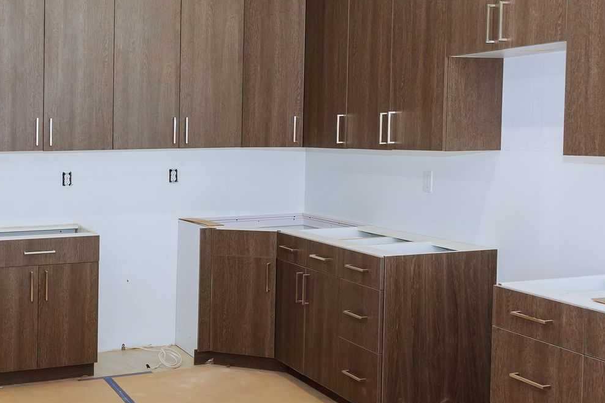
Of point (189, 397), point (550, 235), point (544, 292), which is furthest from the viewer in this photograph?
point (189, 397)

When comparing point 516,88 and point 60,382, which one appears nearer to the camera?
point 516,88

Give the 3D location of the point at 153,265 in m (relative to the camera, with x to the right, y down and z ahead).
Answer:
(-0.99, 0.42, 5.69)

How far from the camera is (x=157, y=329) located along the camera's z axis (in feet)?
18.9

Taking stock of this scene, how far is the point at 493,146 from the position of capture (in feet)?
13.6

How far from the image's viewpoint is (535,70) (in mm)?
3899

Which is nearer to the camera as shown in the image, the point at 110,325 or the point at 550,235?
the point at 550,235

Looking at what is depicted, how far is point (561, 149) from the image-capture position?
376 cm

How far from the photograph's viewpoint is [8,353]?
4828 mm

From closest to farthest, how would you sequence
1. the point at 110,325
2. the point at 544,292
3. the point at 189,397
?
the point at 544,292 < the point at 189,397 < the point at 110,325

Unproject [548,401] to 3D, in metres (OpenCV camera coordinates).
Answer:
(0.87, 0.70, 3.05)

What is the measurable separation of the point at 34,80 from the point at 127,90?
0.55 metres

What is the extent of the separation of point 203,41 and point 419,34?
66.9 inches

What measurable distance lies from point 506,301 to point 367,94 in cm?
176

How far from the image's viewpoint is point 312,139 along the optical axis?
206 inches

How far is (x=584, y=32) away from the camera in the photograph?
310 centimetres

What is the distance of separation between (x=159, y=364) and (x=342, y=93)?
2.02m

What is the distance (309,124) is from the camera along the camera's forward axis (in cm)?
528

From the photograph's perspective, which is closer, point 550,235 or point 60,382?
point 550,235

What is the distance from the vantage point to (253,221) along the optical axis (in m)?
5.71

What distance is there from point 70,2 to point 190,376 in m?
2.33

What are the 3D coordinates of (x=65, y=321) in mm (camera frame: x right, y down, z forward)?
(-1357, 681, 4926)

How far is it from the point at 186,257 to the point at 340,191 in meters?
1.09
